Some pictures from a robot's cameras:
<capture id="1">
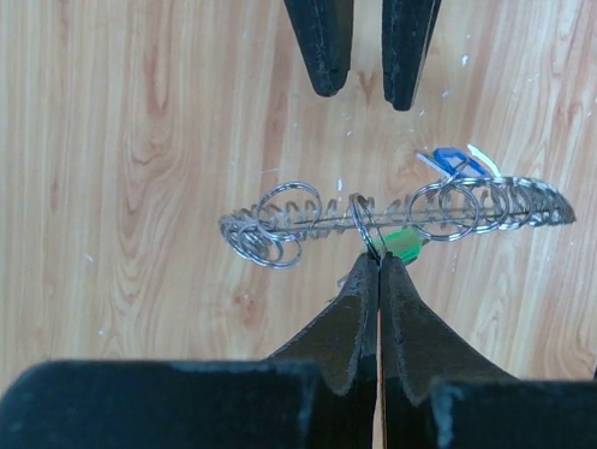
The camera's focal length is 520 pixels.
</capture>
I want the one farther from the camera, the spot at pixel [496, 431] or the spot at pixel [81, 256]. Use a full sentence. When the spot at pixel [496, 431] and the spot at pixel [81, 256] are compared by camera distance, the farther is the spot at pixel [81, 256].
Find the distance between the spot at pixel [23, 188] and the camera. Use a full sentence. The z-distance from the camera to the spot at pixel [23, 188] is 46.2 cm.
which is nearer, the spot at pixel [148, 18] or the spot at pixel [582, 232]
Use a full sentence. Of the spot at pixel [148, 18] and the spot at pixel [582, 232], nearest the camera position is the spot at pixel [582, 232].
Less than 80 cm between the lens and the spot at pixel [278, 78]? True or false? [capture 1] True
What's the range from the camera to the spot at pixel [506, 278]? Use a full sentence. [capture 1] The spot at pixel [506, 278] sits 36.5 cm from the camera.
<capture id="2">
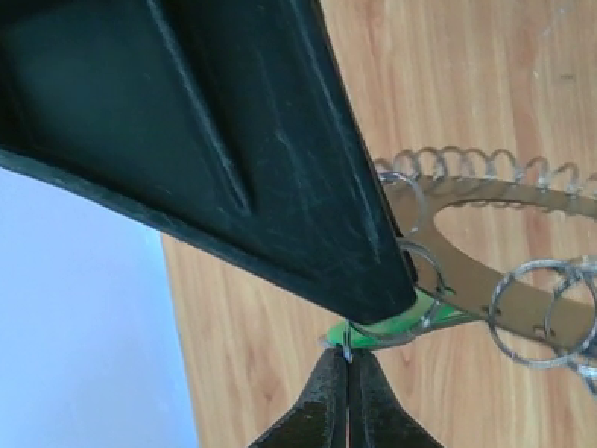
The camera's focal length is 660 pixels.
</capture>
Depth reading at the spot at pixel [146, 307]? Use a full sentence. As far as I can tell, the spot at pixel [146, 307] is 69.4 cm from the camera.
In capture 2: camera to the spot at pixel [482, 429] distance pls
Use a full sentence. The spot at pixel [482, 429] is at a depth of 37.2 cm.
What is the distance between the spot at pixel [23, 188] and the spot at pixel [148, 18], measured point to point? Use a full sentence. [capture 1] Between the spot at pixel [23, 188] and the spot at pixel [148, 18], the distance is 17.6 cm.
